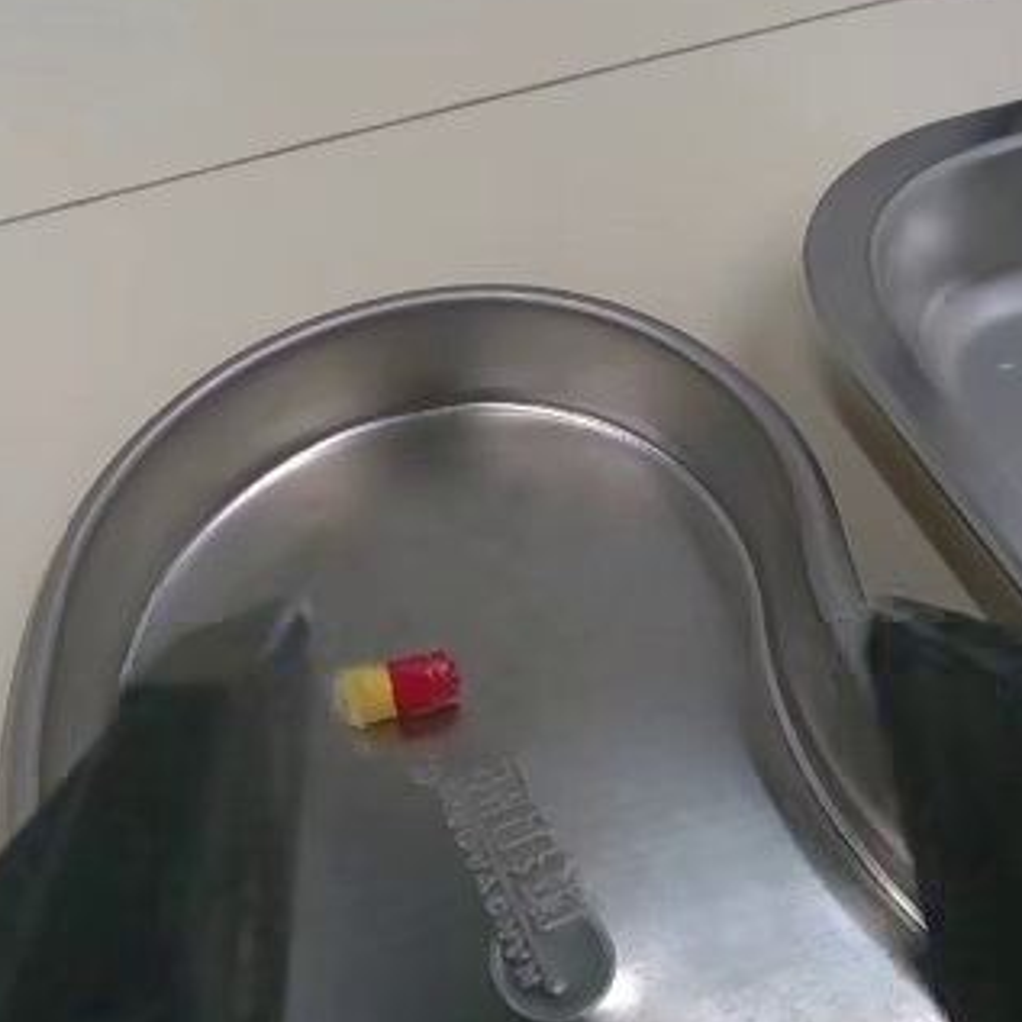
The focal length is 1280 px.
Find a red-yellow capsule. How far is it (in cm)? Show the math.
Pixel: (404, 688)
Edges: (336, 701), (459, 677)
Apparent span = √((459 - 336)² + (701 - 677)²) = 125 px
Physical span ≈ 1.8 cm
Depth = focal length × physical span / apparent span = 1280 × 1.8 / 125 = 18.4 cm
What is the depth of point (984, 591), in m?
0.179
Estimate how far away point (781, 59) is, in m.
0.283
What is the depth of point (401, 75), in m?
0.285
